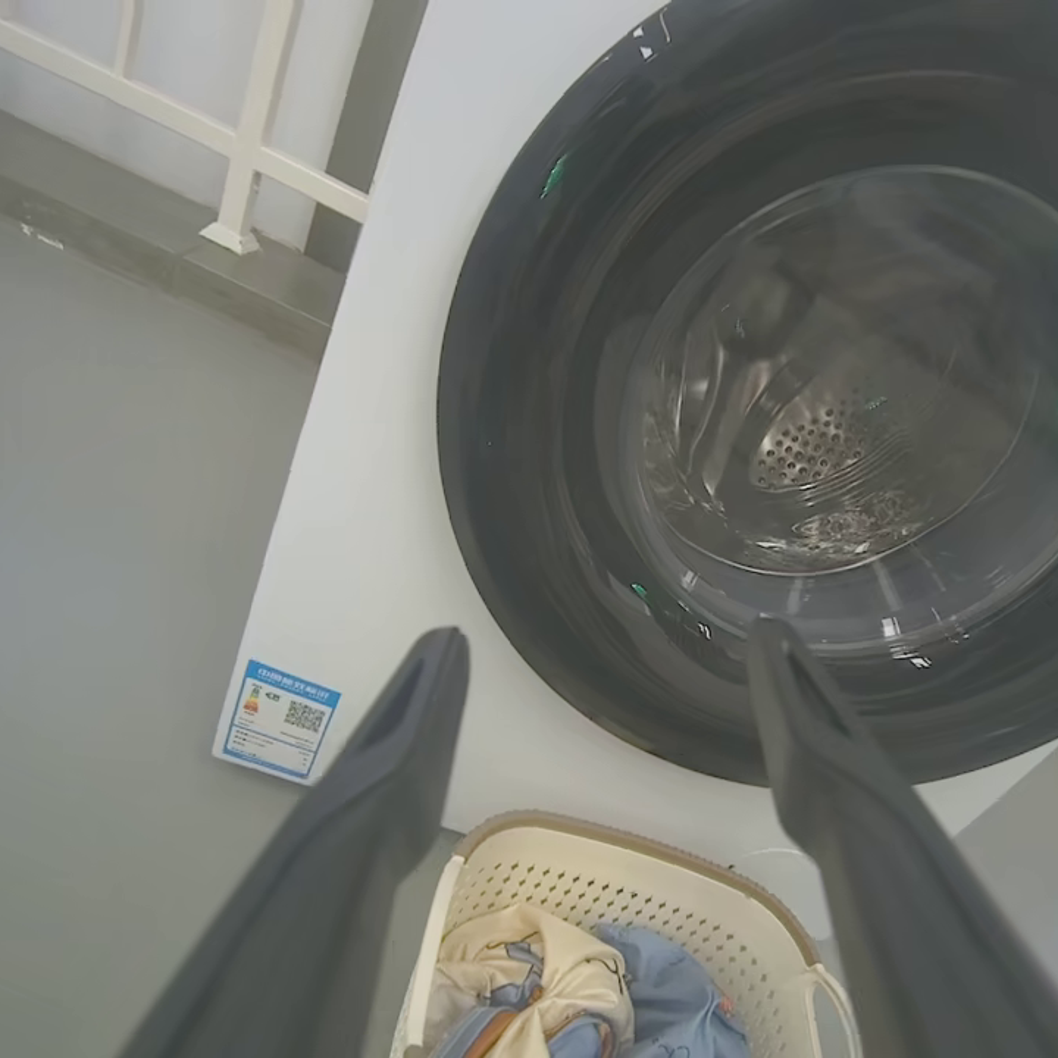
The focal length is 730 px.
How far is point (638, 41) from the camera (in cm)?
29.2
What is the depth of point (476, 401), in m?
0.36
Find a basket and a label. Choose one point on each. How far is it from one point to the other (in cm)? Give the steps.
Basket: at (565, 864), depth ~ 51.7 cm
Label: at (271, 736), depth ~ 53.4 cm
Difference in the image plane ~ 23.5 cm
Depth difference = 53.4 - 51.7 = 1.7 cm
Straight-line distance = sqrt(difference in the image plane**2 + depth difference**2) = sqrt(23.5**2 + 1.7**2) = 23.6 cm
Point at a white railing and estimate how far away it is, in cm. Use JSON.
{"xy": [238, 141], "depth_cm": 92.5}
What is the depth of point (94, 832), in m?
0.48
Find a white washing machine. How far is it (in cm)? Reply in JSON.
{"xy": [872, 303], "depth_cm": 40.2}
